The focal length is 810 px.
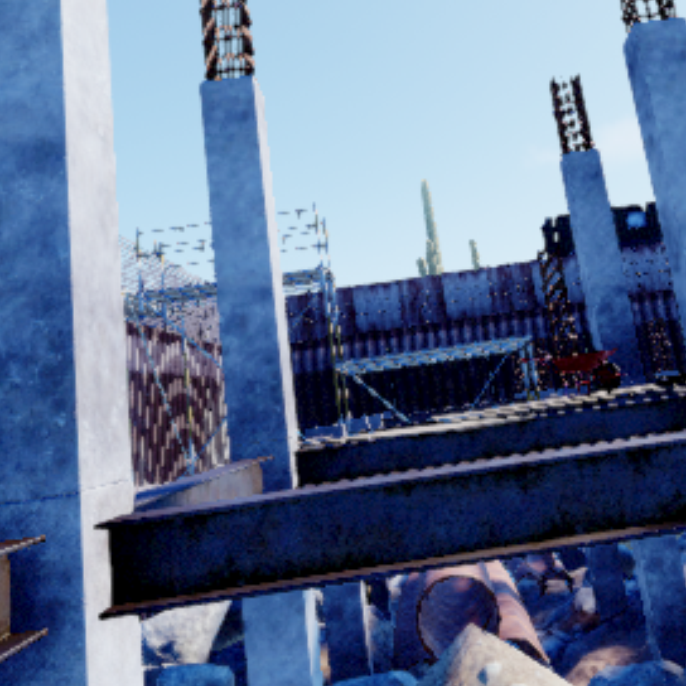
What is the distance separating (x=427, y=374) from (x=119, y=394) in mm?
29303

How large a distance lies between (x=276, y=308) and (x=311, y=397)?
24.8 m

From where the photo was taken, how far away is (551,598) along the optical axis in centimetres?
1995

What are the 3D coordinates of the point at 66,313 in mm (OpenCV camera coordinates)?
(-1198, -159, 3726)

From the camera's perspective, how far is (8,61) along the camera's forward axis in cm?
384

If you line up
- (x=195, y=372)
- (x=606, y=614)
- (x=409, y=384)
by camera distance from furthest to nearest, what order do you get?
(x=409, y=384), (x=195, y=372), (x=606, y=614)

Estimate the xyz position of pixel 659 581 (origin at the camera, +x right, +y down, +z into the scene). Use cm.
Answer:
(496, 360, 1287)

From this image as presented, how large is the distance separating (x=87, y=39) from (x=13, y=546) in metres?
2.44

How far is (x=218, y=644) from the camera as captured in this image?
15.4 m

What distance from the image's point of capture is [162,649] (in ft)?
43.8

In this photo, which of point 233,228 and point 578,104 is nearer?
point 233,228

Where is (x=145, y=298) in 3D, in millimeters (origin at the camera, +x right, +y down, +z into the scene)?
(-4042, -1047, 17378)

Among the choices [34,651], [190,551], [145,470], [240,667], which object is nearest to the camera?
[34,651]

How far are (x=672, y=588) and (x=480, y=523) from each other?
10.6 metres

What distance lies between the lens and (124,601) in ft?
12.8

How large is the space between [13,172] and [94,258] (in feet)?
1.75

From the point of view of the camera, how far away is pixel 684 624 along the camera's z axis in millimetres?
12801

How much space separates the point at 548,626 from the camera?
18567 mm

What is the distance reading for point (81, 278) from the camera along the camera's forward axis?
3.85 metres

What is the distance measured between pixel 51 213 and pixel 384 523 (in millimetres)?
2052

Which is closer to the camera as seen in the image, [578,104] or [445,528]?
[445,528]

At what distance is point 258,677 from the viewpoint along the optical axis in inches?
335
